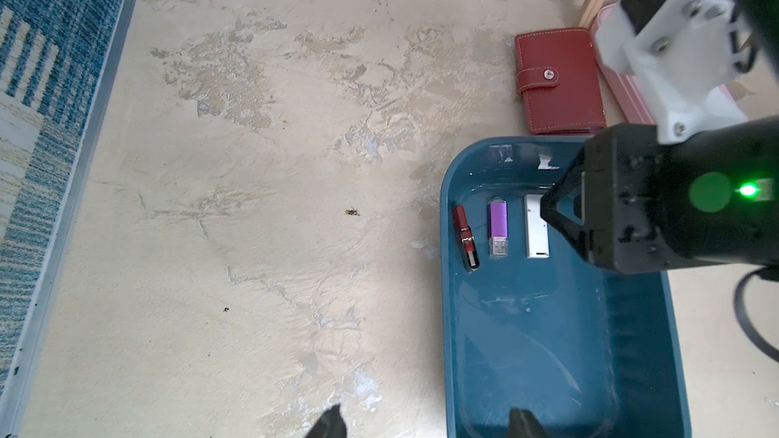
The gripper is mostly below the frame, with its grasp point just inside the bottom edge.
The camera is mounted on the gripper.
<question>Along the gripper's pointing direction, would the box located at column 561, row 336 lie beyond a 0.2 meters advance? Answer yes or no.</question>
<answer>no</answer>
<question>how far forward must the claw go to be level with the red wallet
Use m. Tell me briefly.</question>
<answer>Roughly 0.296 meters.</answer>
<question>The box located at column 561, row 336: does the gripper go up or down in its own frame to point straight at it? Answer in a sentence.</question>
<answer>It's down.</answer>
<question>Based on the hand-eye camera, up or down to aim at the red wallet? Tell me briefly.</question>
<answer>Up in the wrist-cam view.</answer>
